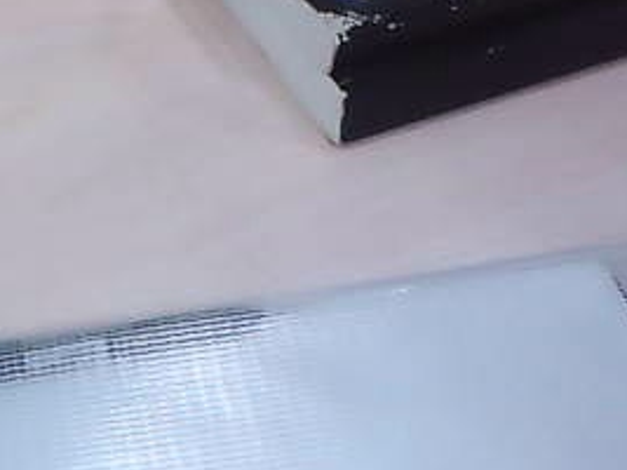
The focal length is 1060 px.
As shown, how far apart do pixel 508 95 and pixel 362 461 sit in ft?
0.671

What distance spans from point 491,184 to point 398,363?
10.4 cm

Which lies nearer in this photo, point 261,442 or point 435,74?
point 261,442

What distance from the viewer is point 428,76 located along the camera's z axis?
1.509ft

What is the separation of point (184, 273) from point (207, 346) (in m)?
0.035

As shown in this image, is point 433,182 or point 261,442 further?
point 433,182

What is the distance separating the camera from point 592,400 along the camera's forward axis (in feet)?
1.271

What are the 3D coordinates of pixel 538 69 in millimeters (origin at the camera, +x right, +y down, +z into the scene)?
(98, -72, 494)

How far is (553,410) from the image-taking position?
15.04 inches

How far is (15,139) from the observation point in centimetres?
43.8

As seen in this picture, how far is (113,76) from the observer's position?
47.2 centimetres

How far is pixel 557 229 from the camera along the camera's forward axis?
0.441 metres

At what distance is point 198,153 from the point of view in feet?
1.464

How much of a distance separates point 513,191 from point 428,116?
2.01 inches

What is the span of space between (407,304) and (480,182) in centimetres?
7.5

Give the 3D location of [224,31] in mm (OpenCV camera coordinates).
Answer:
(-42, -95, 501)

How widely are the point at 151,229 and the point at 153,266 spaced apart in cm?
1.9

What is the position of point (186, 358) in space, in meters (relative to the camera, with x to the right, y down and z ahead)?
(-0.045, 0.044, 0.376)

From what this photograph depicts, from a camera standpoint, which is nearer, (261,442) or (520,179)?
(261,442)

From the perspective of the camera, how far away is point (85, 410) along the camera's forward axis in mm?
356

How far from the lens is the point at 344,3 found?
446mm
